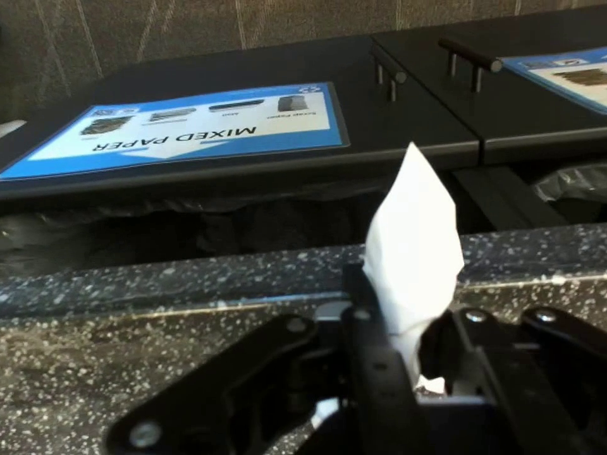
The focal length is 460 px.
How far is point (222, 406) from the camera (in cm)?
9.1
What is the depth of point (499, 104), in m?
0.39
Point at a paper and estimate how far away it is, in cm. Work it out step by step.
Location: (415, 260)
Edges: (365, 247), (456, 278)
Size in the image = sqrt((456 - 365)^2 + (278 - 247)^2) = 96 px
Physical size: about 2.6 cm
Depth = focal length * physical size / size in the image = 460 * 2.6 / 96 = 12.5 cm
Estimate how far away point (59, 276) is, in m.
0.21
